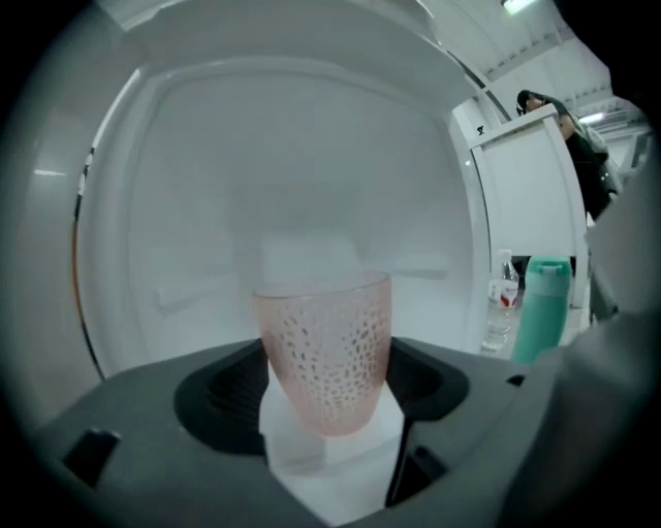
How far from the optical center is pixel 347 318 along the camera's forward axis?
0.06 m

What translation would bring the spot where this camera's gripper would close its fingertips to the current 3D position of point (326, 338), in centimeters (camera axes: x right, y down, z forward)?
(-1.0, -2.2, -4.9)

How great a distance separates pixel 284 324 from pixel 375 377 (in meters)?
0.06

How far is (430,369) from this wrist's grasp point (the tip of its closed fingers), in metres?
0.07

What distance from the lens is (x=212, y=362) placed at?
48 millimetres

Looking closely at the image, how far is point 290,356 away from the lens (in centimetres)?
6.5

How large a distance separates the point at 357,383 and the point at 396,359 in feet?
0.08

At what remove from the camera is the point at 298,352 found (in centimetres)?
6.4

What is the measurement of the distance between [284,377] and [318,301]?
2.02 inches

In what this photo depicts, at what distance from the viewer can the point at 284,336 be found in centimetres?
6.4

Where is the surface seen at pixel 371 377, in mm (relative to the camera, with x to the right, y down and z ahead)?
(21, 60, 69)

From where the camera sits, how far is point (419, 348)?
0.218 feet

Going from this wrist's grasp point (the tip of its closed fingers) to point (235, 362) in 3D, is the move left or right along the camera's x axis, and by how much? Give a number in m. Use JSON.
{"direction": "left", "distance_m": 0.049}

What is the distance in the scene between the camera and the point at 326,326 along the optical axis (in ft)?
0.20

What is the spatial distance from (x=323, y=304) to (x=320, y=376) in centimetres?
3.8

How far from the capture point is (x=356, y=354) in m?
0.07

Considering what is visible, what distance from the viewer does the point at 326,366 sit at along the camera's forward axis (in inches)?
2.49

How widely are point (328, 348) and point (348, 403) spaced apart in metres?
0.04

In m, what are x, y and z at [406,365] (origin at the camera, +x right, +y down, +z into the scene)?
(0.037, 0.050, 0.064)

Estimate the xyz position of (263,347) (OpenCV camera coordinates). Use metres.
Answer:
(-0.038, 0.047, 0.078)

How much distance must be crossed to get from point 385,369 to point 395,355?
0.52 inches
